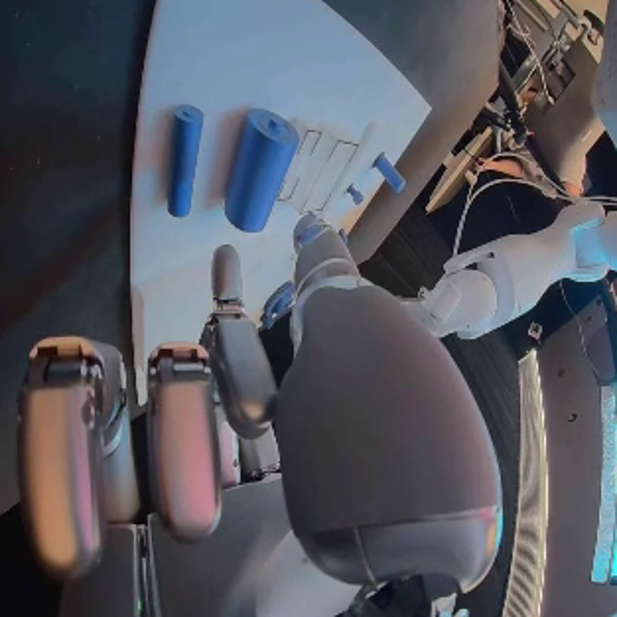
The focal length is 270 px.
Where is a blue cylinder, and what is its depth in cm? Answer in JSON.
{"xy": [269, 142], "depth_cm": 13.1}
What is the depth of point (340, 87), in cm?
16.5
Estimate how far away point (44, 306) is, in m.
0.119
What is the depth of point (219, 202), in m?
0.175
